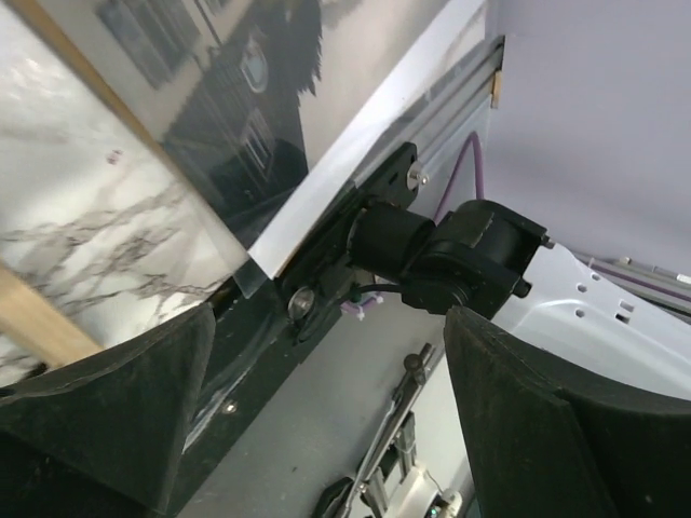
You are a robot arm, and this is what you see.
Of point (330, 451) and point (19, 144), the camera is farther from point (330, 451).
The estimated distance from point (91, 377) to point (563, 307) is 26.8 cm.
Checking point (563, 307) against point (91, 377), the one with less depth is point (91, 377).
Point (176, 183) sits 21.7 cm from the camera.
